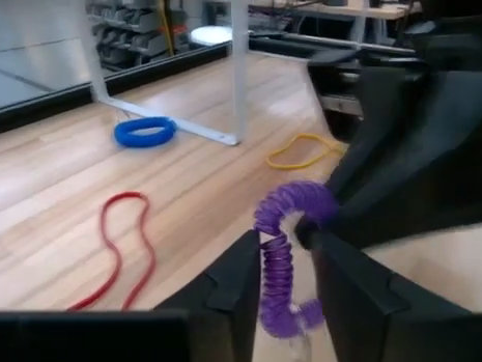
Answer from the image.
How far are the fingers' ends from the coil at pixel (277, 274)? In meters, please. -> 0.010 meters
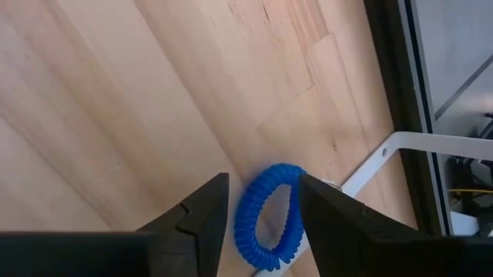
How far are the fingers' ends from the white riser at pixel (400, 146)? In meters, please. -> 0.133 meters
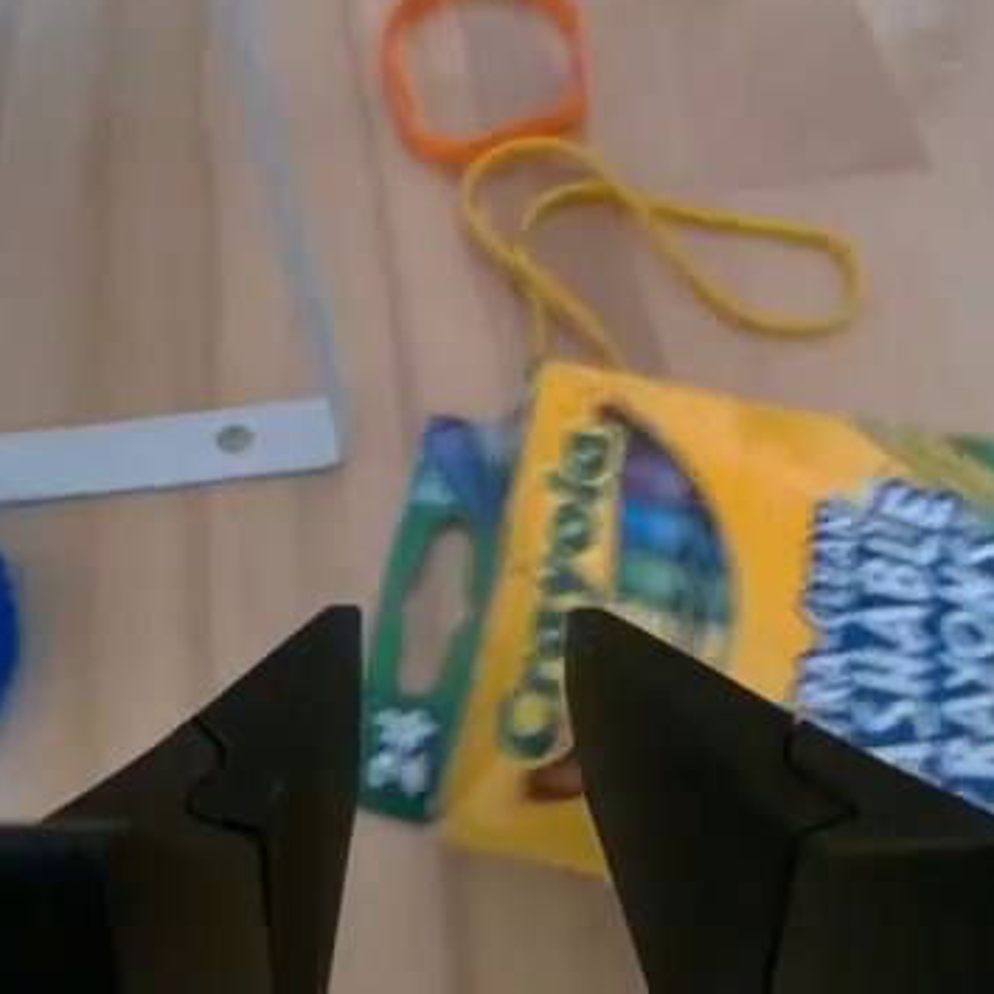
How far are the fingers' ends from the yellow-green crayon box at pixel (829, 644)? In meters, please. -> 0.055 meters
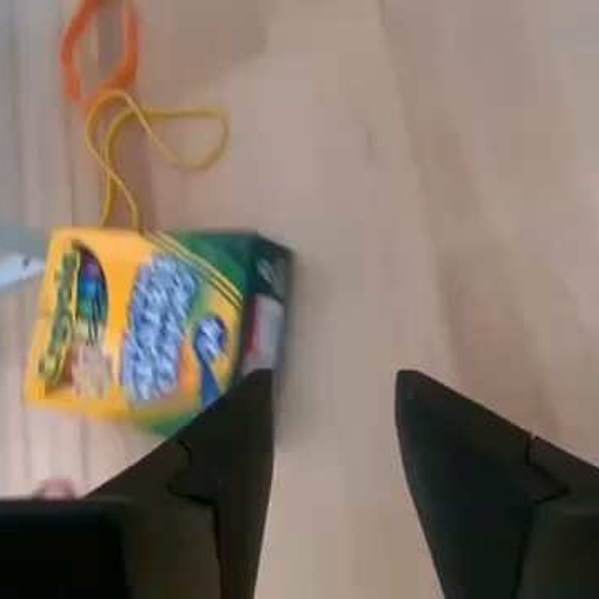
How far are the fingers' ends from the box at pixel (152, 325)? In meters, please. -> 0.088 meters
